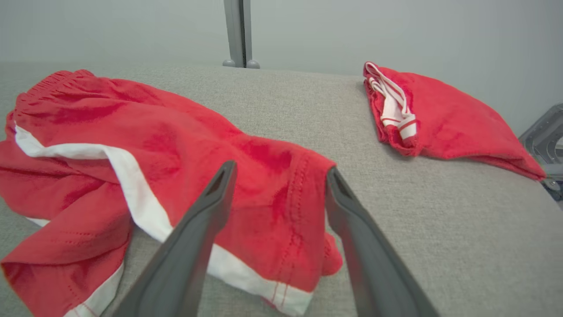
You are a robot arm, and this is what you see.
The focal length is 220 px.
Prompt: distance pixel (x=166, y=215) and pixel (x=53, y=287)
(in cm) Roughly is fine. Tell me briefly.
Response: Roughly 8 cm.

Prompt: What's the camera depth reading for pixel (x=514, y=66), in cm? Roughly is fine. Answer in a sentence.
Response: Pixel (x=514, y=66) sits about 58 cm away.

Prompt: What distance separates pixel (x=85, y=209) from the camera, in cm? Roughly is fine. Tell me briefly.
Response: Maybe 14 cm.

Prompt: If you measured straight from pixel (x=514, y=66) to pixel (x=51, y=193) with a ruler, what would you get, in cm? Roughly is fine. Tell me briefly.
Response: Straight line: 98 cm.

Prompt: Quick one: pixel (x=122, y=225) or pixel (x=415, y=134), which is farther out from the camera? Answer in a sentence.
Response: The more distant is pixel (x=415, y=134).

